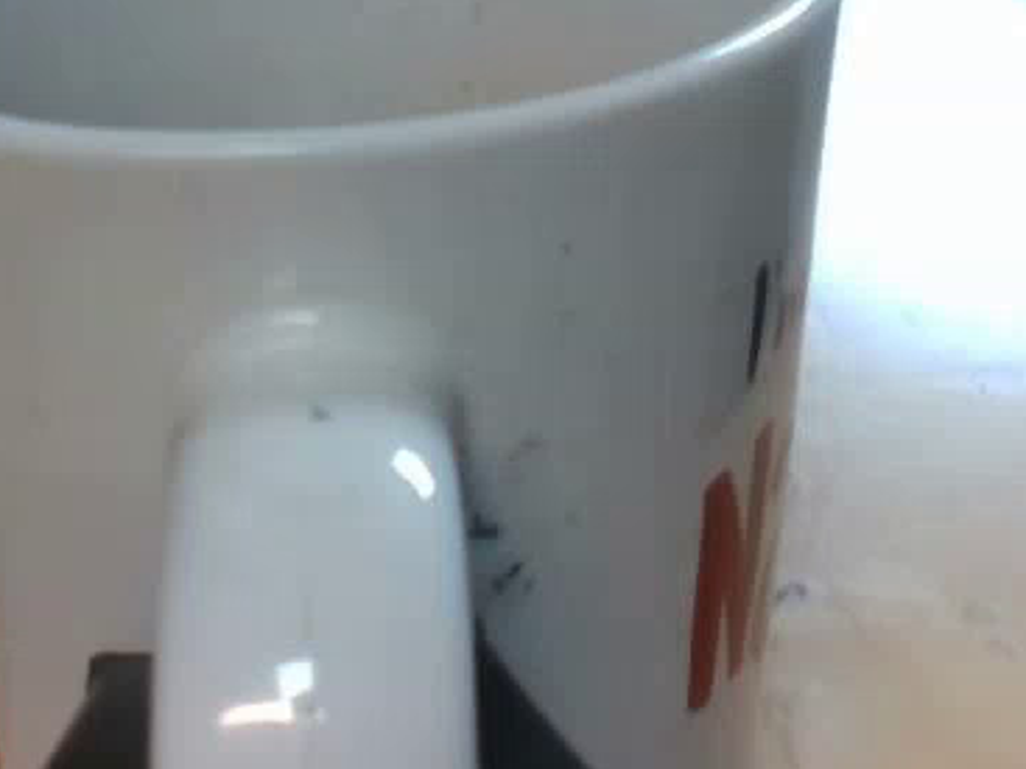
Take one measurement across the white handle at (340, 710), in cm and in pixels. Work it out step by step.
True size ≈ 1.7 cm
Edges: (152, 710), (473, 710)
Apparent size = 473 - 152 = 321 px
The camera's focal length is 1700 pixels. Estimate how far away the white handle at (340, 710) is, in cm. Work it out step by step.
Depth = focal length × true size / apparent size = 1700 × 1.7 / 321 = 9.0 cm
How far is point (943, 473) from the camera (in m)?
0.25
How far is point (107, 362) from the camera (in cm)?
11.6
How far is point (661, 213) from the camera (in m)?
0.12
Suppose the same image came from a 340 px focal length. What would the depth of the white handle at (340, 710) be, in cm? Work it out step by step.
Depth = focal length × true size / apparent size = 340 × 1.7 / 321 = 1.8 cm
